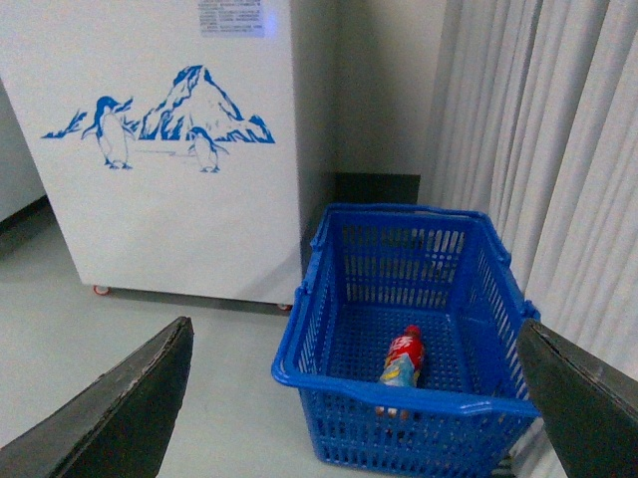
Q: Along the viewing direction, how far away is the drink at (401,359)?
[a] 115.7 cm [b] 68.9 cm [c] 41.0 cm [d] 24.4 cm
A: b
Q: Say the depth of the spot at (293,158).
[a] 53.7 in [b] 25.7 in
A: b
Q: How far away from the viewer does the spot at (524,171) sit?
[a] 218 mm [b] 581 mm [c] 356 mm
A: b
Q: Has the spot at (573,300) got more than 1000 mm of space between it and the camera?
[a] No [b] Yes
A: a
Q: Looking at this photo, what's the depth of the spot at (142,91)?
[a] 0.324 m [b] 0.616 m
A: b
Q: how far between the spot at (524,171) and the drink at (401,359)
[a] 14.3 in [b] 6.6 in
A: a
